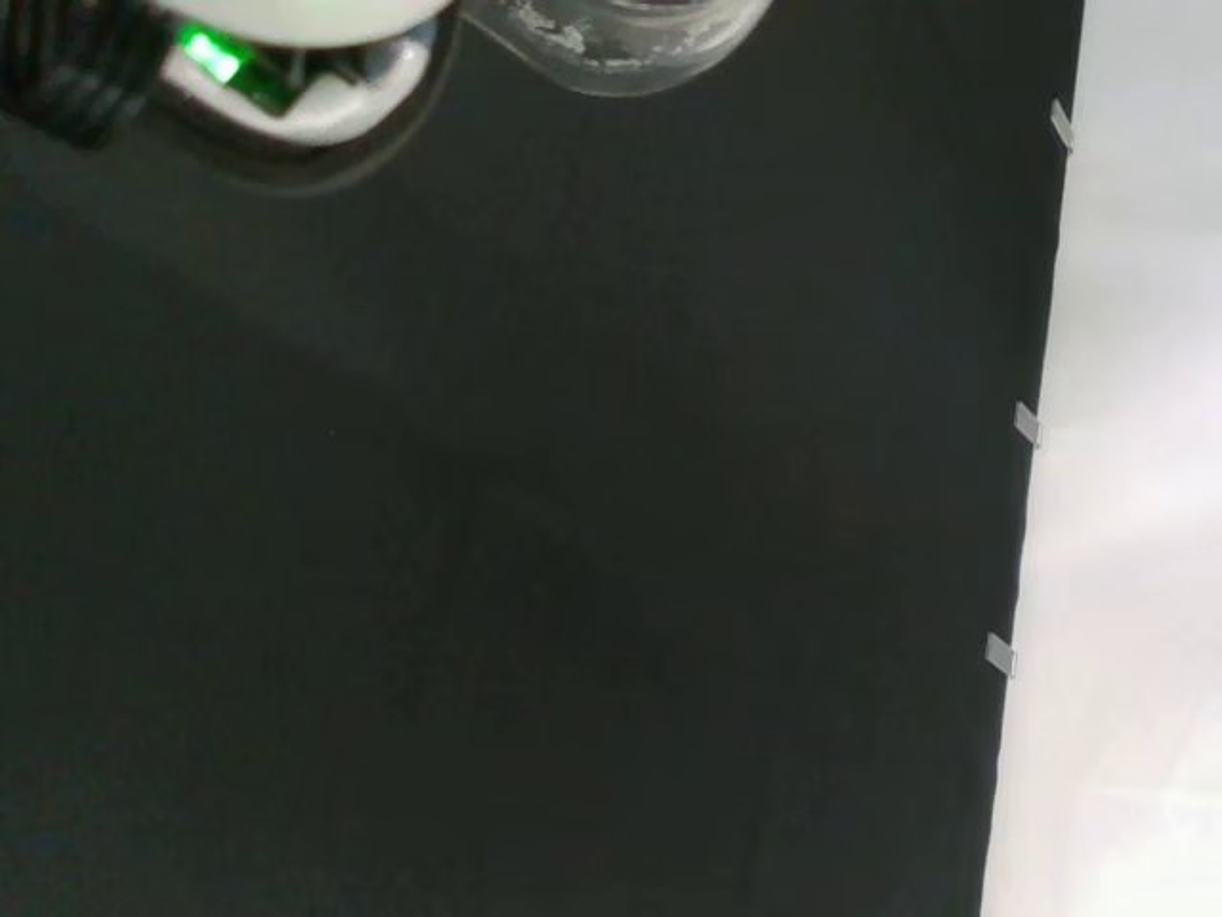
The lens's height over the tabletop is 29.8 centimetres.
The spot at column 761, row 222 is 0.0 centimetres above the tabletop.
